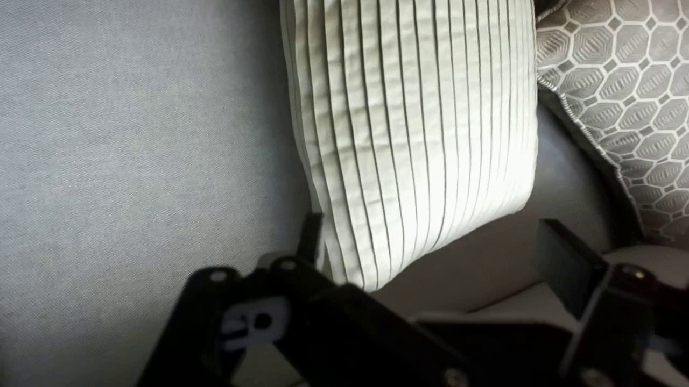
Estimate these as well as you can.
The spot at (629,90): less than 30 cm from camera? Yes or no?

No.

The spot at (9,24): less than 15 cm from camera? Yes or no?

No.

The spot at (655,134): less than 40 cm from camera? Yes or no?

No.

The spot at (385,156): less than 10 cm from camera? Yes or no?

No.

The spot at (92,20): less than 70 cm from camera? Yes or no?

Yes.

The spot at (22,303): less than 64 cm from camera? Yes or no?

Yes.

